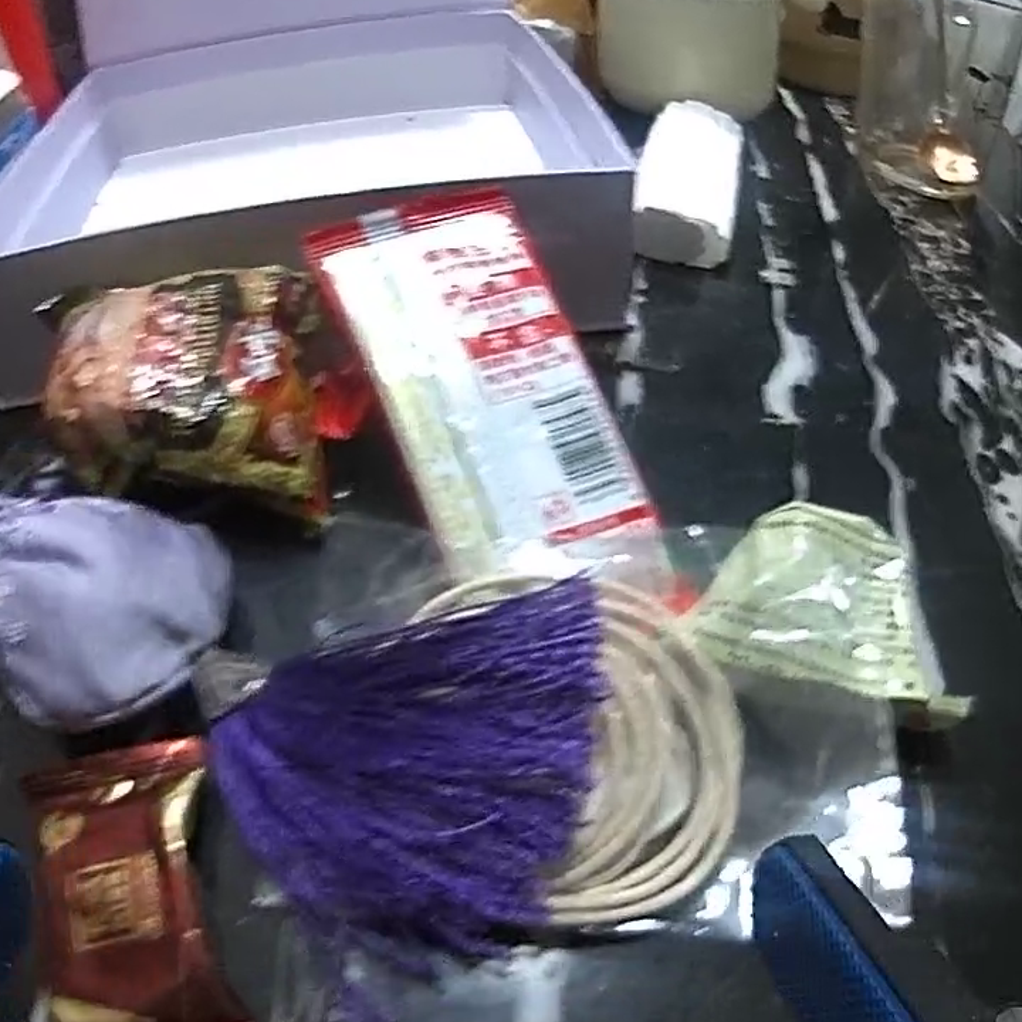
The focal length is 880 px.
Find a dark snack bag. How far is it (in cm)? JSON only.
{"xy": [198, 395], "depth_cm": 21.5}
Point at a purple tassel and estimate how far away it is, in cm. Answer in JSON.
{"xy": [425, 764], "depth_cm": 15.6}
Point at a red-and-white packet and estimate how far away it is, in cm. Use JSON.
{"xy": [496, 352], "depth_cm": 21.5}
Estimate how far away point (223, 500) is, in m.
0.24
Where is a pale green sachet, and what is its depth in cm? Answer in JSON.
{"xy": [822, 594], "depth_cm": 17.6}
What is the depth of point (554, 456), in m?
0.21
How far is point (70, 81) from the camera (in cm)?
39.2
